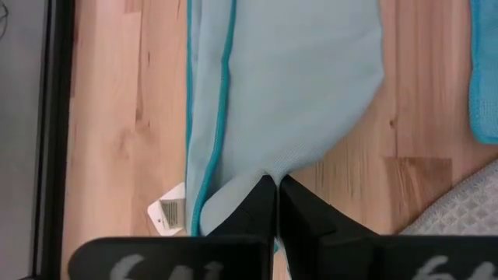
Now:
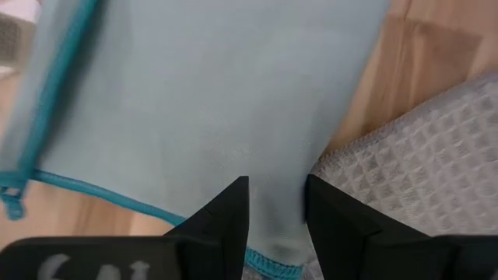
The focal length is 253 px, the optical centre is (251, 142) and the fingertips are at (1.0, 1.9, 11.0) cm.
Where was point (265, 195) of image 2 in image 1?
out of view
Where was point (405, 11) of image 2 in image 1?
[395, 153]
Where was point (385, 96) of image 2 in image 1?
[401, 208]
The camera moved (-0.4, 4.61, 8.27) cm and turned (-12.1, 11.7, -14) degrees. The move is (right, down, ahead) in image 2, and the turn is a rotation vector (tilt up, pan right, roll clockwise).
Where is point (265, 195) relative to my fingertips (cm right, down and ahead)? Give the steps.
Match in image 1: out of view, so can't triangulate
Depth ≈ 11.9 cm
Right of the camera = (x - centre x) * depth / focal length = (265 - 251) * 11.9 / 253 = 0.7 cm
Down from the camera = (y - centre y) * depth / focal length = (195 - 142) * 11.9 / 253 = 2.5 cm
Offset = (right, down, depth) - fingertips = (0.7, 2.5, 11.9) - (1.0, 1.9, 11.0) = (-0.3, 0.6, 0.9) cm
Is that point where the fingertips would close? maybe
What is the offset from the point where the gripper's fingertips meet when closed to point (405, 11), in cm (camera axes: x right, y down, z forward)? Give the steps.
Match in image 1: (395, 153)
Lens distortion: small
Without the rotation = (395, 153) rotated by (12.1, -11.7, 14) degrees = (333, 127)
Shift in y = 127 - 11 = 116 px
Pixels from centre = 127 - 142 = -15 px
Depth = (focal length * move down - pixels from centre * move ahead) / shift = (253 * 4.61 - (-15) * 8.27) / 116 = (1166.33 - (-124.05)) / 116 = 1290.38 / 116 = 11.1 cm
Right of the camera ≈ 6.9 cm
Down from the camera ≈ -5.9 cm
Offset = (right, down, depth) - fingertips = (6.9, -5.9, 11.1) - (1.0, 1.9, 11.0) = (5.9, -7.8, 0.1) cm
Is that point where the fingertips would close? no
